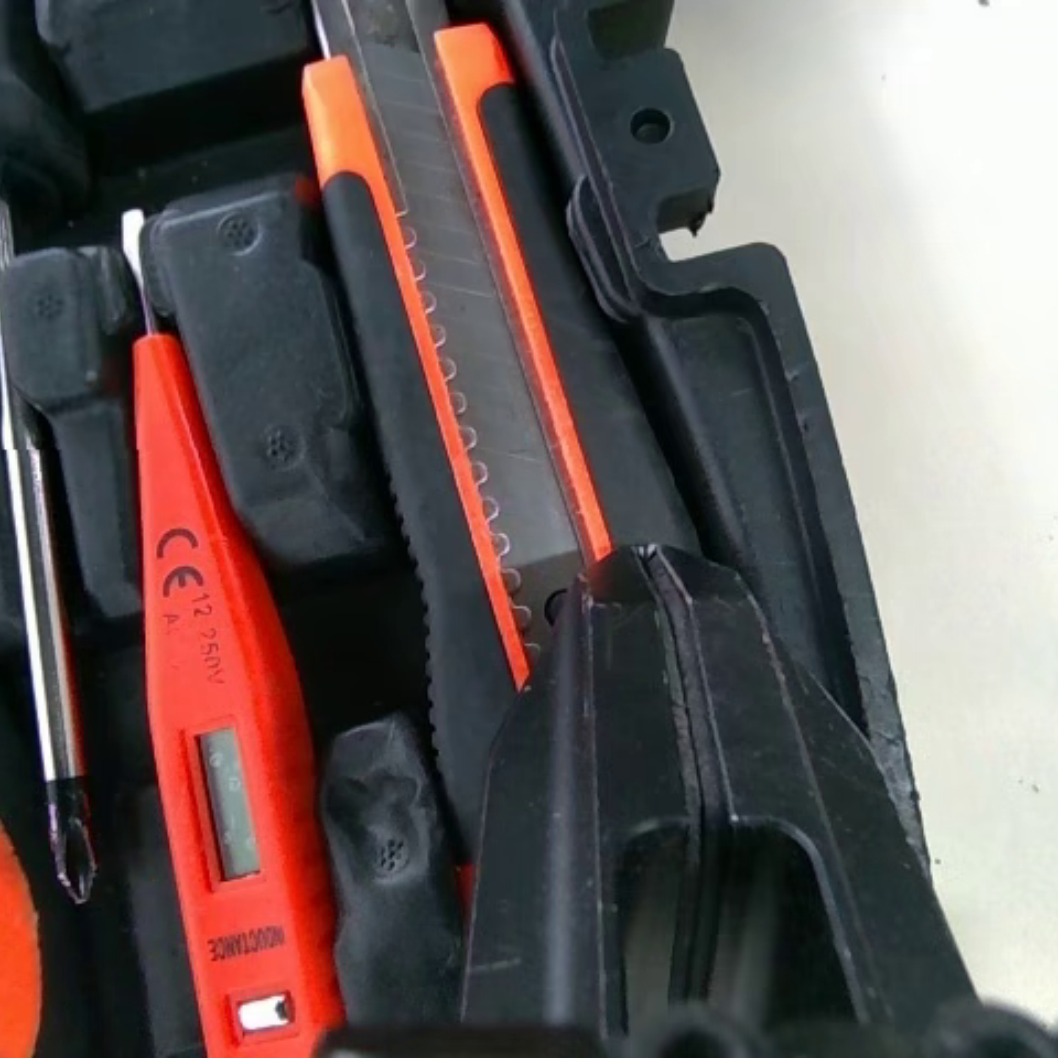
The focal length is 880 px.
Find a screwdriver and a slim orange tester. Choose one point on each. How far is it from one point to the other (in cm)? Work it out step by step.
Screwdriver: pixel (27, 554), depth ≈ 10.8 cm
Slim orange tester: pixel (206, 664), depth ≈ 9.9 cm
Difference in the image plane ≈ 2.9 cm
Depth difference = 10.8 − 9.9 = 0.9 cm
Distance = √(difference in the image plane² + depth difference²) = √(2.9² + 0.9²) = 3.0 cm
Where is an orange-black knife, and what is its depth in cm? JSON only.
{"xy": [479, 375], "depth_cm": 10.2}
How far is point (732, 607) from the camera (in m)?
0.084
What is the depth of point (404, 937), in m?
0.091
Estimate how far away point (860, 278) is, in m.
0.125
